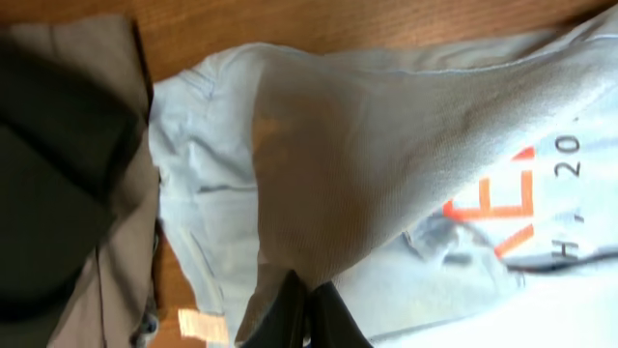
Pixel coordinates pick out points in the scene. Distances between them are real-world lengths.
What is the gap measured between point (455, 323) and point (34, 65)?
32.8 centimetres

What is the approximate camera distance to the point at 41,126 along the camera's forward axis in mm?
160

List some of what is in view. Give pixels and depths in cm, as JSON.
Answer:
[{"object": "lettering", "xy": [502, 211], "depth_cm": 20.6}, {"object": "white label", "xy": [204, 324], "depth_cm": 26.7}]

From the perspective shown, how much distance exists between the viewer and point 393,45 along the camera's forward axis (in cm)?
19.3

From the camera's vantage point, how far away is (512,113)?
18.7 cm

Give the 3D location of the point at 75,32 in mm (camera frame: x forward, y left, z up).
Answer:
(201, 152, 92)

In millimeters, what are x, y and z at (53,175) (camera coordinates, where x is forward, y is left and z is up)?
(157, 130, 0)

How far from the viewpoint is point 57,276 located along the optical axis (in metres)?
0.165

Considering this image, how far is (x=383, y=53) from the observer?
0.195 m

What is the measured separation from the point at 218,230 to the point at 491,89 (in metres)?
0.211

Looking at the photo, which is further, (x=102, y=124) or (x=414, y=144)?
(x=414, y=144)

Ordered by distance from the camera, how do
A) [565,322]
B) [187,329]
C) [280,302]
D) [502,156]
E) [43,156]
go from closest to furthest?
[280,302] → [43,156] → [502,156] → [565,322] → [187,329]

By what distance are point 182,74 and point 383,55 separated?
0.447 feet

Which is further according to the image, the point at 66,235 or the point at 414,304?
the point at 414,304

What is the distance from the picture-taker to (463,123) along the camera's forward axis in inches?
7.64

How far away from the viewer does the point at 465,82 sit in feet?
0.629

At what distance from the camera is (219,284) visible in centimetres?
25.4

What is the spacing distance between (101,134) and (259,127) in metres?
0.091
